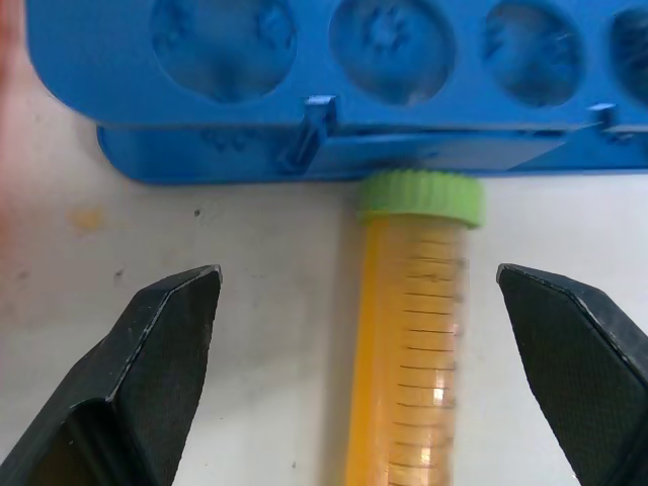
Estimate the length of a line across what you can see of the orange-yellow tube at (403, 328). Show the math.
True size ≈ 3.0 cm
Opposite edges: (359, 326), (459, 331)
Size in pixels = √((459 - 359)² + (331 - 326)²) = 100 px
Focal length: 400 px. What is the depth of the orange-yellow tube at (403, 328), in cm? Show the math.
Depth = focal length · true size / size in pixels = 400 · 3.0 / 100 = 12.0 cm
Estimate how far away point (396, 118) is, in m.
0.09
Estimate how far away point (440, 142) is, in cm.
10.5
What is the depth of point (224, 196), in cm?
12.2
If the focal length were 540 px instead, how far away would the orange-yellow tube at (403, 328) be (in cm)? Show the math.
Depth = focal length · true size / size in pixels = 540 · 3.0 / 100 = 16.2 cm
